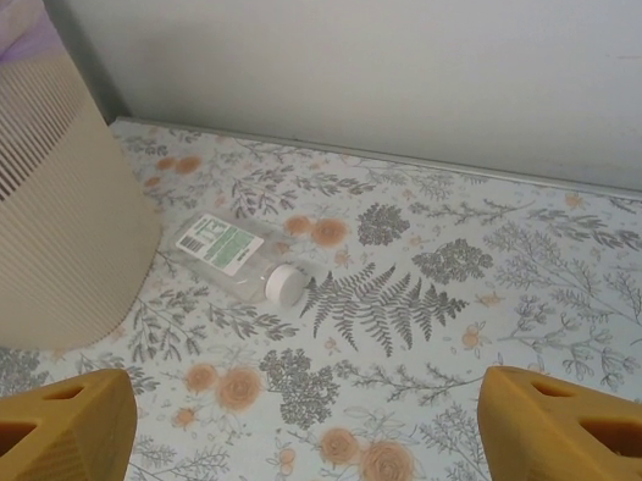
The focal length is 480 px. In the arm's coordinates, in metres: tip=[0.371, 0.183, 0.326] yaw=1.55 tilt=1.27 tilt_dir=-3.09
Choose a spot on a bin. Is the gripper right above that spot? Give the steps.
Bin: pixel (22, 206)
Going straight down, the gripper lands: below the picture
Gap right in the picture ≈ -0.271 m
Gap up in the picture ≈ 0.249 m
Picture right, in the arm's axes = (cos(yaw), sin(yaw)) = (cos(1.55), sin(1.55)) = (0.021, 1.000)
Picture up, in the arm's axes = (-sin(yaw), cos(yaw)) = (-1.000, 0.021)
Move = gap right × picture right + gap up × picture up = -0.271 × (0.021, 1.000) + 0.249 × (-1.000, 0.021) = (-0.255, -0.266) m
Target = tip + move = (0.371, 0.183) + (-0.255, -0.266) = (0.116, -0.083) m
Distance to move = √((-0.255)² + (-0.266)²) = 0.368 m
Lined up (within 0.02 m)? 0.368 ≥ 0.02, so no
